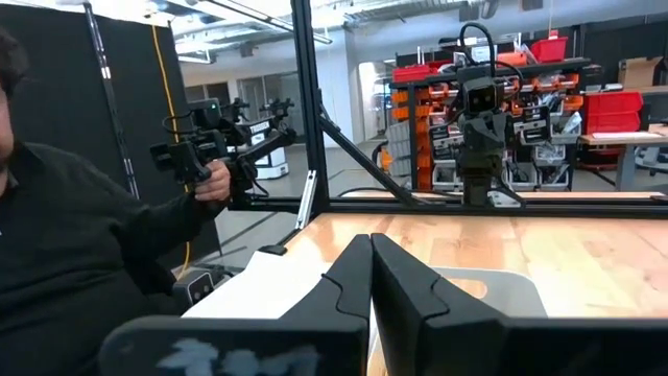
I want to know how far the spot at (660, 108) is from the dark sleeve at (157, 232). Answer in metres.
2.72 m

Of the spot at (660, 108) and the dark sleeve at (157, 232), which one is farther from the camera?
the spot at (660, 108)

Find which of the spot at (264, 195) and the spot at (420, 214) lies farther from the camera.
the spot at (264, 195)

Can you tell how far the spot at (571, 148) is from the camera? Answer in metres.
1.90 m

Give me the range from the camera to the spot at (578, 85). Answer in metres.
1.71 m

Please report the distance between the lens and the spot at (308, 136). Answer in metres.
0.77 m

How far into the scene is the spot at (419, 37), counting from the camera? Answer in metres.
4.36 m

